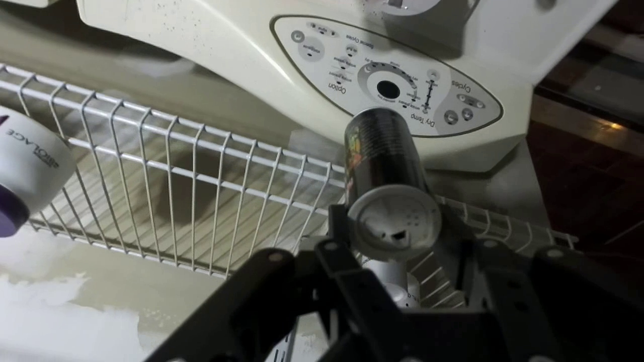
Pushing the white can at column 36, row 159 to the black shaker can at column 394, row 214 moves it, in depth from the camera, closer
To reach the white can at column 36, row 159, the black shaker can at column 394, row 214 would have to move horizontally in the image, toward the left.
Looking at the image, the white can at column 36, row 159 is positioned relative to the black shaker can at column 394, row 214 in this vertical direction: up.
